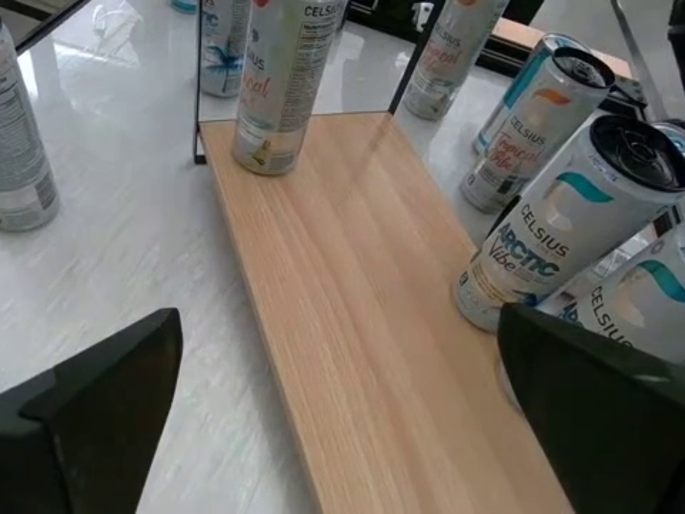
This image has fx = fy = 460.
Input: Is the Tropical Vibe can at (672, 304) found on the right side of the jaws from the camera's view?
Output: yes
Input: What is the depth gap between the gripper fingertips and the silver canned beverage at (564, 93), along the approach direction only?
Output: The silver canned beverage at (564, 93) is 297 millimeters ahead.
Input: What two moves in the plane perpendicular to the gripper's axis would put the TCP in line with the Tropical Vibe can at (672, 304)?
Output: The in-plane displacement from the gripper axis to the Tropical Vibe can at (672, 304) amounts to 154 millimeters right and 36 millimeters down.
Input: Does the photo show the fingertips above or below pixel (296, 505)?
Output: In the photo, the fingertips are above pixel (296, 505).
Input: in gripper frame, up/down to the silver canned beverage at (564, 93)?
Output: Moving 46 millimeters up aligns it.
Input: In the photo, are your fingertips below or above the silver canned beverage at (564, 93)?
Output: In the photo, the fingertips are below the silver canned beverage at (564, 93).
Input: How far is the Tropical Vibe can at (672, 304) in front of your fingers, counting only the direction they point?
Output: Estimated 84 millimeters.
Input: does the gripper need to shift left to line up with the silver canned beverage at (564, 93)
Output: no
